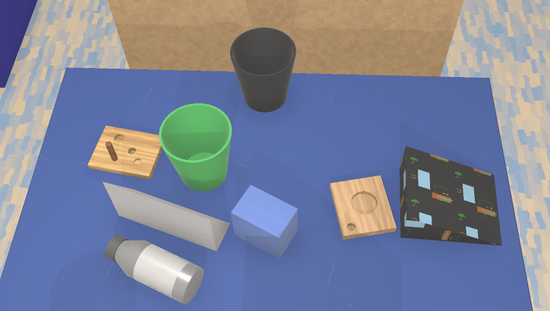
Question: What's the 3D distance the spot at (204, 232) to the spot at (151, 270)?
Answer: 7.4 cm.

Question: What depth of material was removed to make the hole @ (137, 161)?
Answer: 0.3 cm.

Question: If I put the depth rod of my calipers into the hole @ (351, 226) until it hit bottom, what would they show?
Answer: 0.6 cm.

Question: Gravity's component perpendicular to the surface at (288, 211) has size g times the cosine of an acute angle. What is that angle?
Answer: 0 deg.

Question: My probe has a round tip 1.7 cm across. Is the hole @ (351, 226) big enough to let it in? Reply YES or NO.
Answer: NO.

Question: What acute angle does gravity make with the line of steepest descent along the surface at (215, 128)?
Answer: 9 deg.

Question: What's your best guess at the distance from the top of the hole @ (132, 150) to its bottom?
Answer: 0.8 cm.

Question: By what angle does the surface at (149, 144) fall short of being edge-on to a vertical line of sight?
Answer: 90 deg.

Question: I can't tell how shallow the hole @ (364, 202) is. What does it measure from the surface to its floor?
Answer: 0.6 cm.

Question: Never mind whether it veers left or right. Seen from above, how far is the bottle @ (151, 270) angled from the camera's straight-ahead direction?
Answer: 62 deg.

